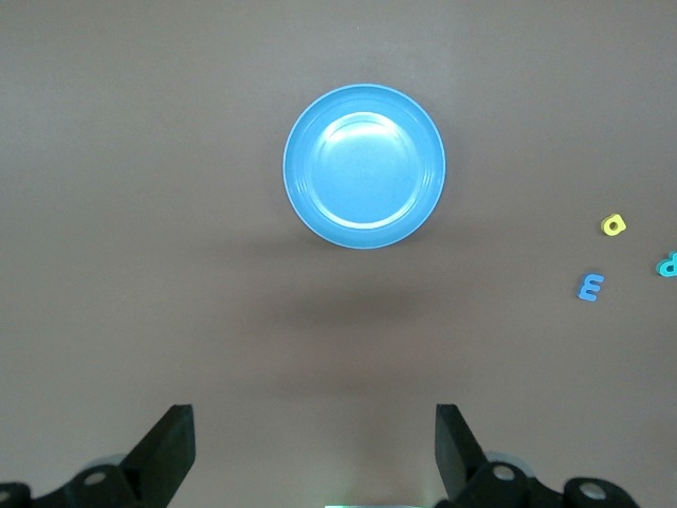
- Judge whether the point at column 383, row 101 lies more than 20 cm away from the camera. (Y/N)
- Y
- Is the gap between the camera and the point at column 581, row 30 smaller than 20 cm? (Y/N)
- N
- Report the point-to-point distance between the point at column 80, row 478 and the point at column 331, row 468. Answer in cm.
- Straight line: 60.4 cm.
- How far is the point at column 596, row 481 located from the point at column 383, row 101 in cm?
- Somewhere around 45.8 cm.
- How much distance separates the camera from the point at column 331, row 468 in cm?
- Estimated at 63.8 cm.
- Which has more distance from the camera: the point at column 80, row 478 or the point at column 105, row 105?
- It's the point at column 105, row 105.
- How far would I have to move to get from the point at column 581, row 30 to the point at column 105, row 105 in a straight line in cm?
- 58.1 cm or so.
